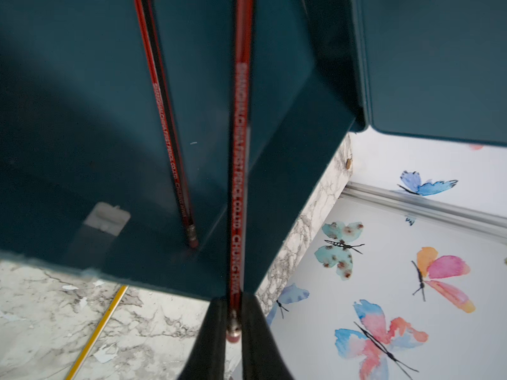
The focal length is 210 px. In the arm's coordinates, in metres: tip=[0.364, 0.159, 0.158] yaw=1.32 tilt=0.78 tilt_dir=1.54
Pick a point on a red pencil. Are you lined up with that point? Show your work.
Red pencil: at (240, 165)
Spot straight below the gripper: (229, 310)
Gap right in the picture ~ 0.002 m
Gap up in the picture ~ 0.062 m
Picture right, in the arm's axes = (cos(yaw), sin(yaw)) = (cos(1.32), sin(1.32)) = (0.248, 0.969)
Picture up, in the arm's axes = (-sin(yaw), cos(yaw)) = (-0.969, 0.248)
Move = gap right * picture right + gap up * picture up = 0.002 * (0.248, 0.969) + 0.062 * (-0.969, 0.248) = (-0.060, 0.017) m
Goal = tip + move = (0.364, 0.159) + (-0.060, 0.017) = (0.304, 0.176) m
Distance to move = sqrt((-0.060)**2 + 0.017**2) = 0.062 m
Lined up (within 0.02 m)? 0.062 >= 0.02, so no
